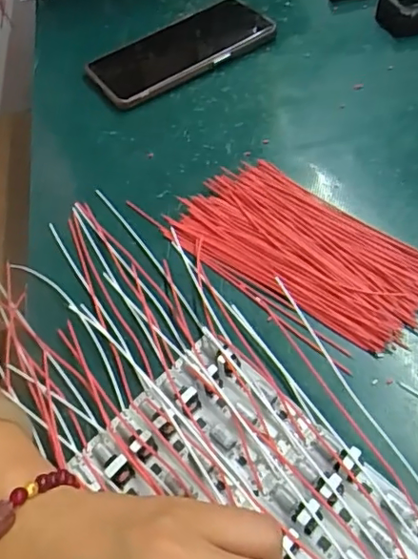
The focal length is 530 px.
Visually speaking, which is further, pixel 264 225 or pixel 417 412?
pixel 264 225

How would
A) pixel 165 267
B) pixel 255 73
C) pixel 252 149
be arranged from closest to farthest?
1. pixel 165 267
2. pixel 252 149
3. pixel 255 73

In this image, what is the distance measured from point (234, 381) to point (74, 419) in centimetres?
8.4

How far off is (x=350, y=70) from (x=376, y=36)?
4.8cm

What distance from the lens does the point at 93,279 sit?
12.99 inches

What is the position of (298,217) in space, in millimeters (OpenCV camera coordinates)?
(57, -40, 335)

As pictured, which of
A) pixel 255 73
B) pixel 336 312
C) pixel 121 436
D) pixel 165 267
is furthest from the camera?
pixel 255 73

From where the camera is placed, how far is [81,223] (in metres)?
0.36

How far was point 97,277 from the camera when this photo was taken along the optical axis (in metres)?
0.33

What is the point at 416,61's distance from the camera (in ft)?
1.38

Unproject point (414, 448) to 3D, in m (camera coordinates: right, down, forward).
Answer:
(0.098, 0.079, 0.261)

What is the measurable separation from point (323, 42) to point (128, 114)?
7.26 inches

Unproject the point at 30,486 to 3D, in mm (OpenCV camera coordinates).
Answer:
(-67, 77, 207)

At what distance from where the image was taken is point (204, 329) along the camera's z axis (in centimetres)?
30.2

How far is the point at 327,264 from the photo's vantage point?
31.3 centimetres

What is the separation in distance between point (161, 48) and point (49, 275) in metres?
0.42

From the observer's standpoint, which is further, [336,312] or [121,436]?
[336,312]

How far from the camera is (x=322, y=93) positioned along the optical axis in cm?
41.2

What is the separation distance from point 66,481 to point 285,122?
287 millimetres

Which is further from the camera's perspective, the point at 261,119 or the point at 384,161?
the point at 261,119

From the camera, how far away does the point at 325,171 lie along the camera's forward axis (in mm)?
361

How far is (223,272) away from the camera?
32.4cm

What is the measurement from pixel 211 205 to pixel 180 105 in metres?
0.12
